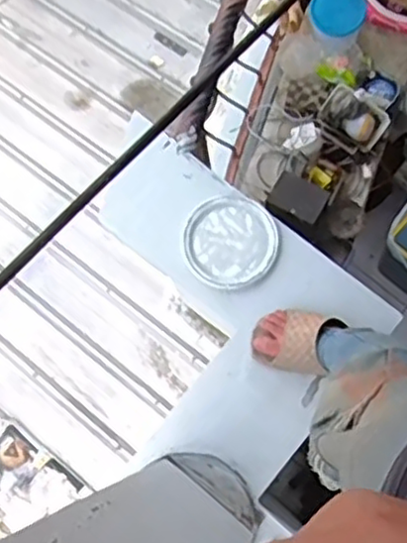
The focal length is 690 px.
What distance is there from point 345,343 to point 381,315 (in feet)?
0.634

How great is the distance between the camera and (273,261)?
124.3cm

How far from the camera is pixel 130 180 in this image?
1290 mm

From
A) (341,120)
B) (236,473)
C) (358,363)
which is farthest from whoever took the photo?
(341,120)

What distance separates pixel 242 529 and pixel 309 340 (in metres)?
0.334

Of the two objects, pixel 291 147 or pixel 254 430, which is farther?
pixel 291 147

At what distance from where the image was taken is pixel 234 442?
120.1 centimetres

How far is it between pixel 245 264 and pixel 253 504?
0.420 metres

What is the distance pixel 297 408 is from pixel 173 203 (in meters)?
0.440

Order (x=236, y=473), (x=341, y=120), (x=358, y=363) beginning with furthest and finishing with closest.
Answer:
(x=341, y=120) > (x=236, y=473) > (x=358, y=363)

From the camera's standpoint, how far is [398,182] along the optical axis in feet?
6.673

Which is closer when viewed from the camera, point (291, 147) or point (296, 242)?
point (296, 242)

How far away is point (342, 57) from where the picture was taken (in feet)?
6.035

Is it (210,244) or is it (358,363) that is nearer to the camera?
(358,363)

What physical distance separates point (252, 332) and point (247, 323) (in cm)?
1.9

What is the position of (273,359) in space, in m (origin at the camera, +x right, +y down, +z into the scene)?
(0.124, 0.153, 1.196)

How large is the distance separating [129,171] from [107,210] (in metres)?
0.082

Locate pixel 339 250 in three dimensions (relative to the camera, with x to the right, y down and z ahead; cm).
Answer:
(34.6, -5.4, 173.5)

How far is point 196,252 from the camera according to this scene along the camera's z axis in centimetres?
127.5

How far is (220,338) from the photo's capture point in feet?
7.121

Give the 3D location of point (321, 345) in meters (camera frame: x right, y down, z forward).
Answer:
(0.196, 0.122, 1.129)

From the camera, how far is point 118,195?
128.5 centimetres

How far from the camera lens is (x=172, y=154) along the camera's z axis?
1.323m
